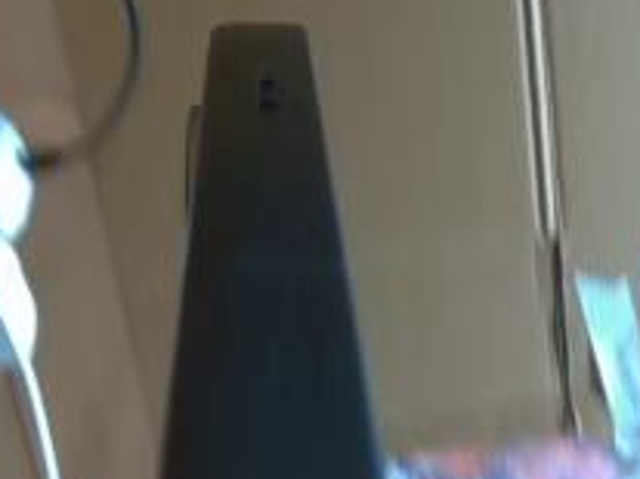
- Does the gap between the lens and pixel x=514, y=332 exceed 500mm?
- yes
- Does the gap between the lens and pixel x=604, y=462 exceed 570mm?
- yes
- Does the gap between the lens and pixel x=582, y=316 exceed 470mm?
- yes
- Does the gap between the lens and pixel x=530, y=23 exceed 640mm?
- yes
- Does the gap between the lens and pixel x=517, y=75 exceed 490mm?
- yes
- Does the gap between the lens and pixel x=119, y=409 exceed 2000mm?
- no
